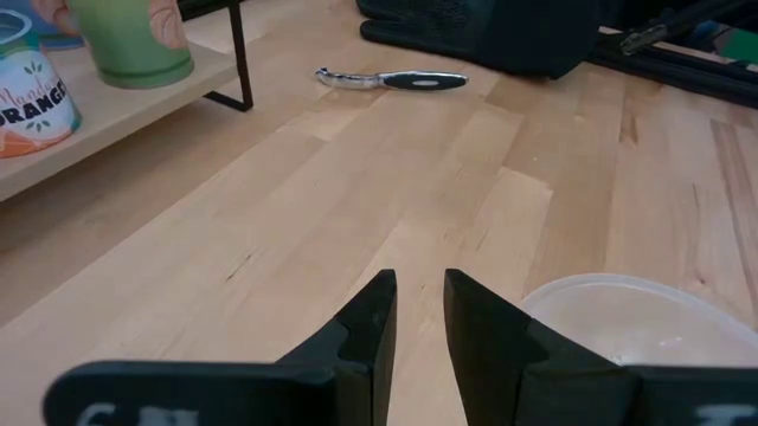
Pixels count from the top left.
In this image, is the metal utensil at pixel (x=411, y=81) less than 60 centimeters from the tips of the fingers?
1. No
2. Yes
2. Yes
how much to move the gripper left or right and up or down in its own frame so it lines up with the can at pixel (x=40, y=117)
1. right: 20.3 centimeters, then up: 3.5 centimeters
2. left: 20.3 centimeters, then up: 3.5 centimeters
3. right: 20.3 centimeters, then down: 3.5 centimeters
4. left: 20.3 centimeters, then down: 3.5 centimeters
2. left: 20.3 centimeters, then up: 3.5 centimeters
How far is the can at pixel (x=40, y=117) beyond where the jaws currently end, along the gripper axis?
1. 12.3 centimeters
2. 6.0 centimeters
1. 12.3 centimeters
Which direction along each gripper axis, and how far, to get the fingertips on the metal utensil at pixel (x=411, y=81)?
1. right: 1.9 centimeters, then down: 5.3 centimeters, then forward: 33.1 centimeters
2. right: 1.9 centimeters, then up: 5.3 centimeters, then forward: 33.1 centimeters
2. right: 1.9 centimeters, then up: 5.3 centimeters, then forward: 33.1 centimeters
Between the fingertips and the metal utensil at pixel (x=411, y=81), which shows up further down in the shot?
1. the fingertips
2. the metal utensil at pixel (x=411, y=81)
1. the fingertips
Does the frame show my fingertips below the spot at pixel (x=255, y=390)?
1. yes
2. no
2. no
